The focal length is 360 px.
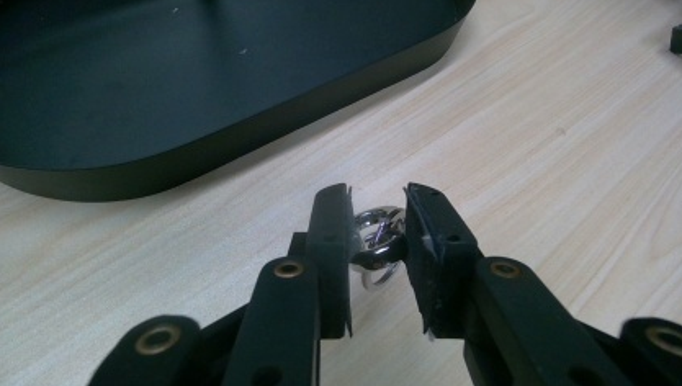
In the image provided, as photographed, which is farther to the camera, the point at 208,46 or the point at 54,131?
the point at 208,46

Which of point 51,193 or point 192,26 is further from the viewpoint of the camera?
point 192,26

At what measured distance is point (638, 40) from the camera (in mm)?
270

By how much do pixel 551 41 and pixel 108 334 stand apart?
312 mm

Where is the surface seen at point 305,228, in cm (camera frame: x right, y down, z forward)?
(-1.7, 1.6, 16.4)

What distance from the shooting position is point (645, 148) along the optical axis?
223 millimetres

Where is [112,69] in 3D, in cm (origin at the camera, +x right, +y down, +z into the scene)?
(-11.7, -6.3, 18.1)

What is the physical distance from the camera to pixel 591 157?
0.695 feet

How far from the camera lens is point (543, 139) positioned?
0.693 ft

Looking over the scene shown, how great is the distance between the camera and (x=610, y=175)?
20.8 cm

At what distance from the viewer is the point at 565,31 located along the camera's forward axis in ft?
0.85

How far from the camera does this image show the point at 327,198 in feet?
0.33

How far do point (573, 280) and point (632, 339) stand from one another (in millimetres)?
140

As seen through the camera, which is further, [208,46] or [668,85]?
[668,85]

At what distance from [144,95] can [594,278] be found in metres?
0.25

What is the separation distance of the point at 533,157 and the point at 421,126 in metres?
0.07

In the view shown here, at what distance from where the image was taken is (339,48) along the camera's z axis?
0.21 m

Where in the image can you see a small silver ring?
[376, 244]
